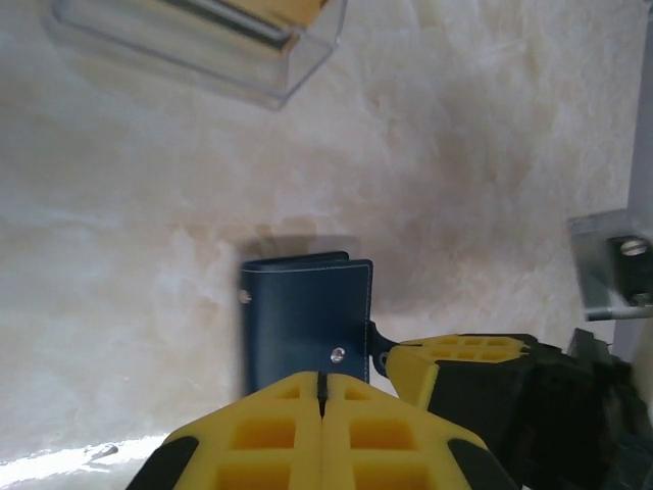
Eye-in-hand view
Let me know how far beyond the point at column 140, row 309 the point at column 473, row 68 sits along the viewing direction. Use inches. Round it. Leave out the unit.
6

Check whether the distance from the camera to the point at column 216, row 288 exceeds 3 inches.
Yes

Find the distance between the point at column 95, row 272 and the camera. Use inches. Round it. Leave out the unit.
6

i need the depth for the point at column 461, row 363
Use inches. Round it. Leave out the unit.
7

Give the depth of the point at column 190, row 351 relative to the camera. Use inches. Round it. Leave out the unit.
8

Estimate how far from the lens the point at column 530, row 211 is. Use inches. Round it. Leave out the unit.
16

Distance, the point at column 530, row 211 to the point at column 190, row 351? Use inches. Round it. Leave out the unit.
14

